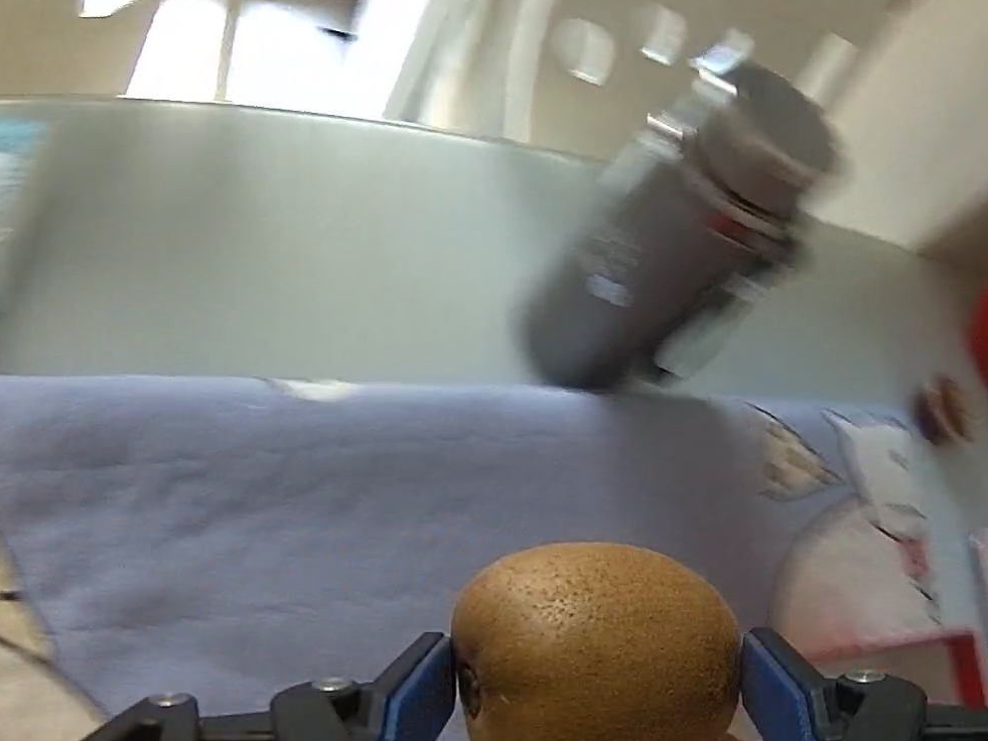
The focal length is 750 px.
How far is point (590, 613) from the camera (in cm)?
12.8
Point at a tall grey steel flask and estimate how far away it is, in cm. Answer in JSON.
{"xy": [697, 224], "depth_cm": 29.9}
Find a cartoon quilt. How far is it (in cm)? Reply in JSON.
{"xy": [9, 560], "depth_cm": 22.6}
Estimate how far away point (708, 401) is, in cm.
41.5
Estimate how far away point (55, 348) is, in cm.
28.3
